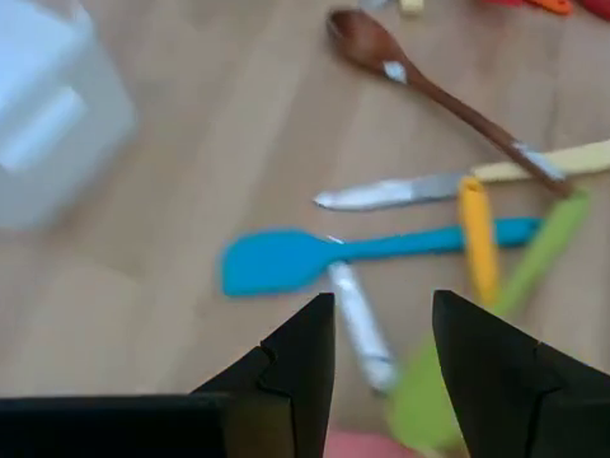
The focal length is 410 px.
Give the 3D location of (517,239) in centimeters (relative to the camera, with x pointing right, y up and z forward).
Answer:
(13.4, -0.7, 24.8)

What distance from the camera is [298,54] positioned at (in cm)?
33.2

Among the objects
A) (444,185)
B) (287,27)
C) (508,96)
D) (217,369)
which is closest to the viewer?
(217,369)

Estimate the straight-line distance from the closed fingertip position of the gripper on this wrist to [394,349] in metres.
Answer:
0.142

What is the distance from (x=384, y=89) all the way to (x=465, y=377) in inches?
10.61

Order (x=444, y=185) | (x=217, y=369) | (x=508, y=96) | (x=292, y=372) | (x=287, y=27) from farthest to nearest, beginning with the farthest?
(x=287, y=27)
(x=508, y=96)
(x=444, y=185)
(x=217, y=369)
(x=292, y=372)

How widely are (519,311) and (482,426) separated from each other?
191mm

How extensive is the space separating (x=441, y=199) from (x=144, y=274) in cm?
19.9

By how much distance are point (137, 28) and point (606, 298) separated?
404mm

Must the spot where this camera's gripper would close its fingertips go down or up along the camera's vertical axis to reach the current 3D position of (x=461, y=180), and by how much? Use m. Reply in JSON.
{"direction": "up", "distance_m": 0.054}

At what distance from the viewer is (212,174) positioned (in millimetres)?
294

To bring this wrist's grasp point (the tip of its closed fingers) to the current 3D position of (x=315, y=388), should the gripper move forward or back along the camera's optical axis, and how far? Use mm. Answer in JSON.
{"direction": "back", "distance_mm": 35}

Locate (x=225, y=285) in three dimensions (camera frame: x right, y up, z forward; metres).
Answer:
(-0.048, -0.035, 0.256)

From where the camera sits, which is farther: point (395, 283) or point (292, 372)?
point (395, 283)

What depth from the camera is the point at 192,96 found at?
1.059ft

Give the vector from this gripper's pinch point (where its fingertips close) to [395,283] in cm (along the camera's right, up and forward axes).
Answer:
(3.7, -1.4, 14.4)

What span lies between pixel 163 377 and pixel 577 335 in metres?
0.245

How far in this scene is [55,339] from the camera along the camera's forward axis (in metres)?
0.257

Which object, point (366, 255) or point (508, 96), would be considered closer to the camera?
point (366, 255)

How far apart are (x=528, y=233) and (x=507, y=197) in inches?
1.21

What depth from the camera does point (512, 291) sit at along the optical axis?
220 millimetres

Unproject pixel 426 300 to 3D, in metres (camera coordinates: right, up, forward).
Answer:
(0.075, -0.044, 0.246)

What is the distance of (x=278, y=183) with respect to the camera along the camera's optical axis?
28.7 centimetres

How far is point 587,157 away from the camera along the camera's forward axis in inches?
10.32

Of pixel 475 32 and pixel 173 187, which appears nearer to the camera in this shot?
pixel 173 187

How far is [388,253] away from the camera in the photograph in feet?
0.836

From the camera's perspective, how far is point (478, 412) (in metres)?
0.076
